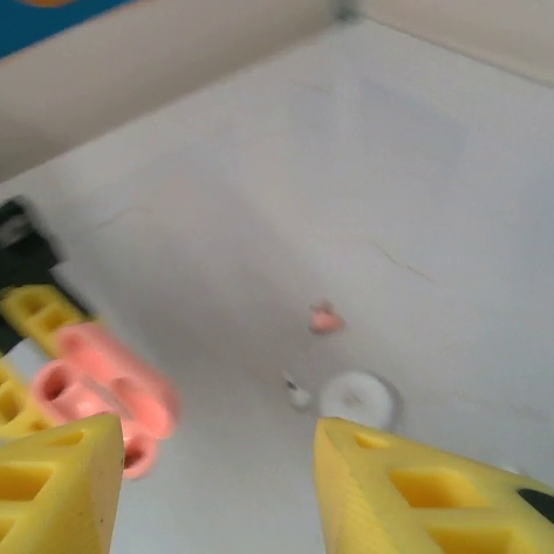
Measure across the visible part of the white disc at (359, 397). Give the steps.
True size ≈ 4.8 cm
Endpoints: (324, 389), (396, 406)
Size in the image = sqrt((396 - 324)^2 + (406 - 389)^2) = 74 px
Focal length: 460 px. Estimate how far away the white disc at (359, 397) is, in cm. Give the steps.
Depth = focal length * true size / size in the image = 460 * 4.8 / 74 = 29.8 cm
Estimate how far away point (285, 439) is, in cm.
32.4
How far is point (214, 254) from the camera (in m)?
0.461
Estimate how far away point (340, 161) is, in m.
0.510
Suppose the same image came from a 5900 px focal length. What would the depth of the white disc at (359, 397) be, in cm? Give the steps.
Depth = focal length * true size / size in the image = 5900 * 4.8 / 74 = 382.7 cm
